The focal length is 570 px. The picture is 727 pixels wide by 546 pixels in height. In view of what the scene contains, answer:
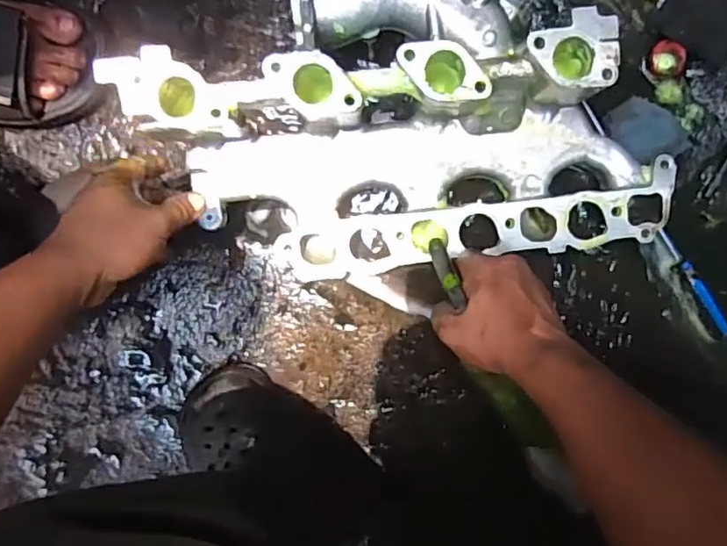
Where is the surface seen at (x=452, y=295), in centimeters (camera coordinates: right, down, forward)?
(7.2, 1.8, 45.5)

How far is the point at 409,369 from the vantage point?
600mm

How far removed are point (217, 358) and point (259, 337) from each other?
0.05m

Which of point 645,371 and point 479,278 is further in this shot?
point 645,371

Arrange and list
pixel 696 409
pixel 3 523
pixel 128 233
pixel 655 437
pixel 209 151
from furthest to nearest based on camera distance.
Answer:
pixel 696 409, pixel 209 151, pixel 128 233, pixel 655 437, pixel 3 523

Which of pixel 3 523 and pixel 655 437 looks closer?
pixel 3 523

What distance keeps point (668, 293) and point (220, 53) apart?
1.685 feet

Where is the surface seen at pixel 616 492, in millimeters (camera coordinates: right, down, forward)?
(144, 124, 312)

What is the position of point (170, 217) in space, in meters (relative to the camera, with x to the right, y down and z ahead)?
(-0.146, -0.042, 0.442)

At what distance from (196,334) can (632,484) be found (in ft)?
1.46

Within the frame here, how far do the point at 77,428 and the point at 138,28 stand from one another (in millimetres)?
419

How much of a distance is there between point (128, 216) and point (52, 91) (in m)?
0.23

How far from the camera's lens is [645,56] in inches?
21.38

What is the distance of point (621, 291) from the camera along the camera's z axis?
1.882ft

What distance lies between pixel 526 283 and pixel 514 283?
0.039ft

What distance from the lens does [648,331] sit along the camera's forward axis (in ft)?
1.89

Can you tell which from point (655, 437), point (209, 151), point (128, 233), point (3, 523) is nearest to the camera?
point (3, 523)

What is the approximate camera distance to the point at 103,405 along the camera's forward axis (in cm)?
62.4

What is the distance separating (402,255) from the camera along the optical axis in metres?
0.52

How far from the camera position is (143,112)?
0.44 m

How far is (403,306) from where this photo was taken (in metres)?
0.58

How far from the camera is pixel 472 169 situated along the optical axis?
51.7 centimetres

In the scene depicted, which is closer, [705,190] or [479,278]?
[479,278]
